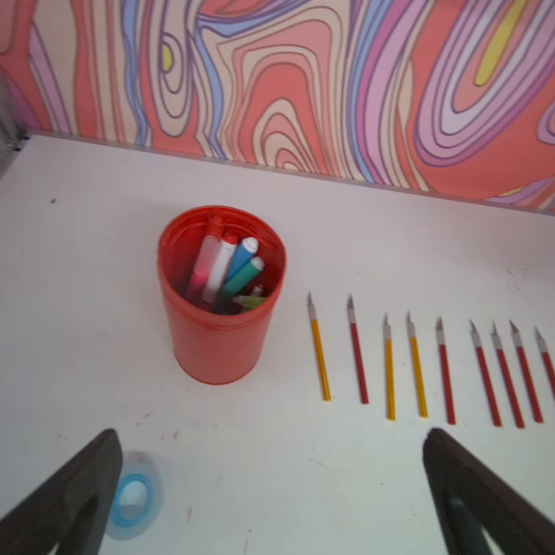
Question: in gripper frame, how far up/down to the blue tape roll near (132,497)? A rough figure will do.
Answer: down by 198 mm

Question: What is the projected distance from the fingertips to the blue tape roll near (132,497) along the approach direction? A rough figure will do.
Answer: approximately 96 mm

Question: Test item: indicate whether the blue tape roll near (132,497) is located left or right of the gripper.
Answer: left

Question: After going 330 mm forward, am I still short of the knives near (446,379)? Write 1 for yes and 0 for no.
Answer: 0

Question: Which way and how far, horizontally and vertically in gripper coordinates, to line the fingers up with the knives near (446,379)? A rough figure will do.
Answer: right by 219 mm, down by 197 mm

